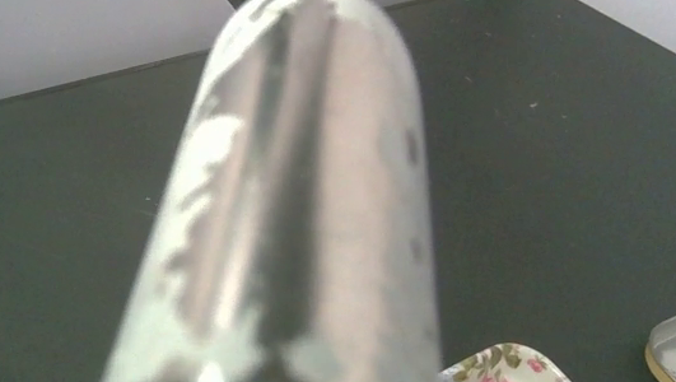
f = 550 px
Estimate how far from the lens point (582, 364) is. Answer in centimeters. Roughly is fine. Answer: 32cm
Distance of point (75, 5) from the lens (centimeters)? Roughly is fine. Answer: 47cm
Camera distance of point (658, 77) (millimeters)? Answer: 525mm
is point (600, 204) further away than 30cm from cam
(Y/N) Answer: Y
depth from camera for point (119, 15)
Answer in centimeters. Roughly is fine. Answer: 50cm
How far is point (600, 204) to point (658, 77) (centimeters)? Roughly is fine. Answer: 20cm
